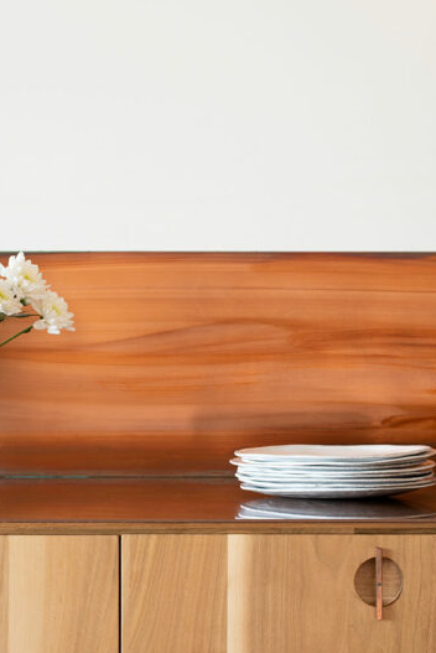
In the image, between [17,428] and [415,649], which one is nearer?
[415,649]

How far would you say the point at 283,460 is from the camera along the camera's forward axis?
1.50 m

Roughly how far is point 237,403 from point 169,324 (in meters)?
0.16

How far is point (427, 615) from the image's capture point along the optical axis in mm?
1396

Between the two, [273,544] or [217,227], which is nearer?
[273,544]

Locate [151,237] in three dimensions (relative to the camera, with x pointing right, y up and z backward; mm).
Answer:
(-105, 141, -1787)

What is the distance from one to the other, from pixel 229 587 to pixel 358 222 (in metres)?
0.69

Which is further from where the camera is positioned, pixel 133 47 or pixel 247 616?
pixel 133 47

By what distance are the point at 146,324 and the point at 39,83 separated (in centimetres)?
42

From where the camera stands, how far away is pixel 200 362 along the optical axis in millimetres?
1794

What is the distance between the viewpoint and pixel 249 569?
1367 millimetres

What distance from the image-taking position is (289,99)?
1.80 m

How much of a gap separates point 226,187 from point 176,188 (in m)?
0.08

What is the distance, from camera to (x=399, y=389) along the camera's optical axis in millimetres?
1829

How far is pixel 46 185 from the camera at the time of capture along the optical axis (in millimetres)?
1771

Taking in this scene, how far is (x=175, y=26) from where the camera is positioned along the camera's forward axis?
1.78 metres

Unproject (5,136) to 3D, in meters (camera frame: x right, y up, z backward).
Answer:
(-0.34, 0.30, -1.76)

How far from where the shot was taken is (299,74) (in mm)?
1800

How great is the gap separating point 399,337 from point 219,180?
375 mm

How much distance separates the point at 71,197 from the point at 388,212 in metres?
0.50

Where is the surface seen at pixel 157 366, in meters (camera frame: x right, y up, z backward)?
(-0.09, -0.06, -1.79)
